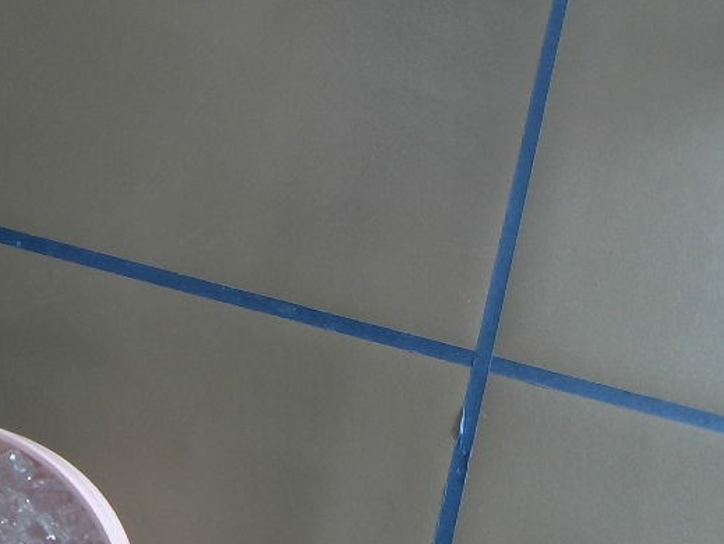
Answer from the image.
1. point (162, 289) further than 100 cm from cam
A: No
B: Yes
A
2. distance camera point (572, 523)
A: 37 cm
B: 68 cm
A
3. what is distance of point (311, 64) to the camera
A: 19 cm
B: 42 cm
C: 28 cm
B
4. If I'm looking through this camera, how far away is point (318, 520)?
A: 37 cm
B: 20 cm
A
